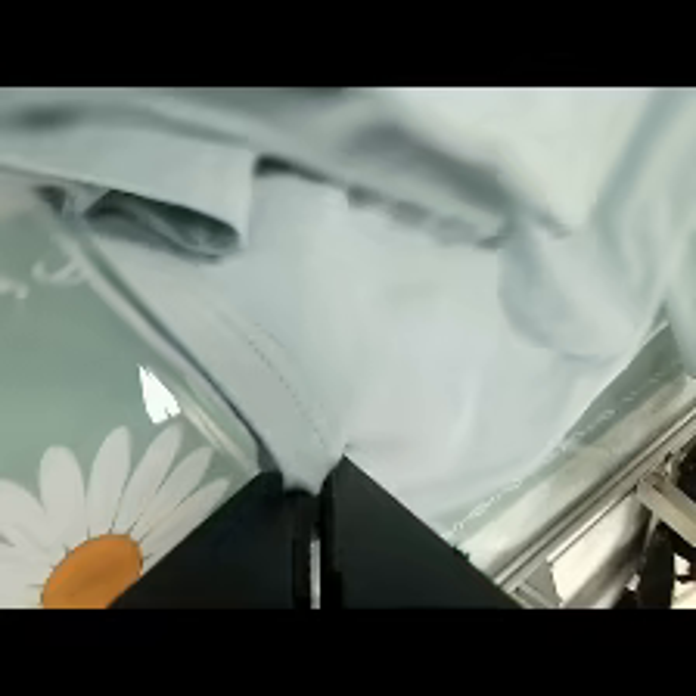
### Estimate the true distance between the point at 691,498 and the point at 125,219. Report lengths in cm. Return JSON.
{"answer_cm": 59.6}

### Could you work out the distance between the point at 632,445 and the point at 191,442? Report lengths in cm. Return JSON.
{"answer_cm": 42.3}

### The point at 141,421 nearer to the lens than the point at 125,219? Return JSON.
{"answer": false}

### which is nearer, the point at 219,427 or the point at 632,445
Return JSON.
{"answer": "point at 219,427"}

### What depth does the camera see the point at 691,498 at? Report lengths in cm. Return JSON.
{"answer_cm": 64.5}

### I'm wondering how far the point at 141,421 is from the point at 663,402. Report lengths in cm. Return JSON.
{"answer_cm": 46.7}

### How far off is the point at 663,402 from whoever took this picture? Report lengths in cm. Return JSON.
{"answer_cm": 58.1}

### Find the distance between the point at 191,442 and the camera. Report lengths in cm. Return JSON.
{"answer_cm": 26.5}

